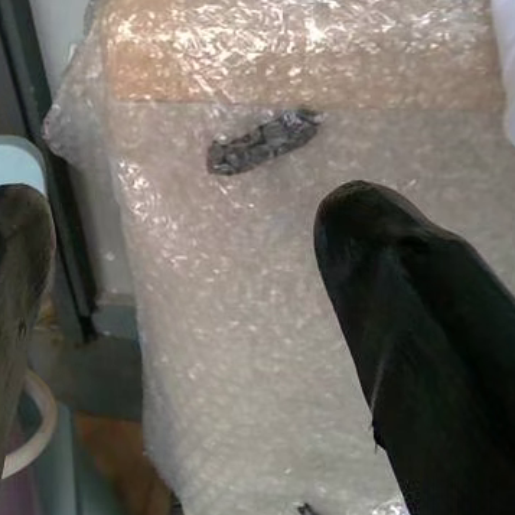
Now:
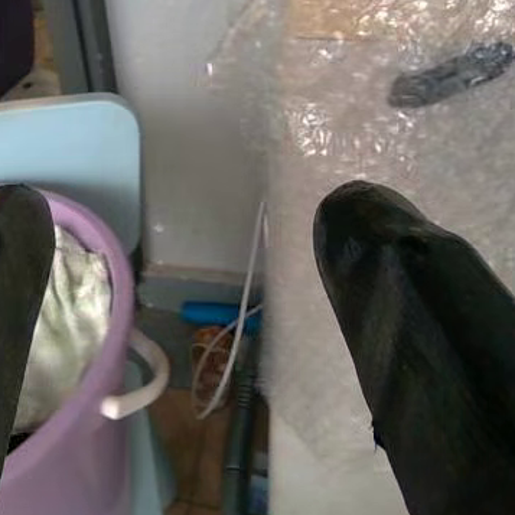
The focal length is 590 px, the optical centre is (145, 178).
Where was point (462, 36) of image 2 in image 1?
[265, 104]
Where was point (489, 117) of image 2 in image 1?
[302, 184]
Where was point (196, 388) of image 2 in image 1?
hidden
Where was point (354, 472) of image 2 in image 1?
out of view
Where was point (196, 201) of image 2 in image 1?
hidden
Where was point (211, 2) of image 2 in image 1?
hidden
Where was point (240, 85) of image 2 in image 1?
[78, 147]
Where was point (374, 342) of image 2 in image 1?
on the gripper
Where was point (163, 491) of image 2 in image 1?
out of view
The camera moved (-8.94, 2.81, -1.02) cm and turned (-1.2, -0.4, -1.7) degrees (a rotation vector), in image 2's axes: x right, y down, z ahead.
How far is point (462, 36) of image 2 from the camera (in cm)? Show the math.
In image 1: (265, 104)
Lens distortion: small
Corrected for the turn = (265, 104) rotated by (1.2, 0.4, 1.7) degrees = (272, 95)
Parallax in x = 272 - 462 = -190 px
Pixels from centre = 272 - 145 = 127 px
Depth = (focal length * move right - pixels from centre * move ahead) / parallax = (590 * (-8.94) - 127 * (-1.02)) / (-190) = (-5274.6 - (-129.54)) / (-190) = -5145.06 / (-190) = 27.1 cm
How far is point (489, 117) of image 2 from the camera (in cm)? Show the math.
In image 1: (302, 184)
Lens distortion: small
Corrected for the turn = (302, 184) rotated by (1.2, 0.4, 1.7) degrees = (306, 176)
Parallax in x = 306 - 489 = -183 px
Pixels from centre = 306 - 145 = 161 px
Depth = (focal length * move right - pixels from centre * move ahead) / parallax = (590 * (-8.94) - 161 * (-1.02)) / (-183) = (-5274.6 - (-164.22)) / (-183) = -5110.38 / (-183) = 27.9 cm
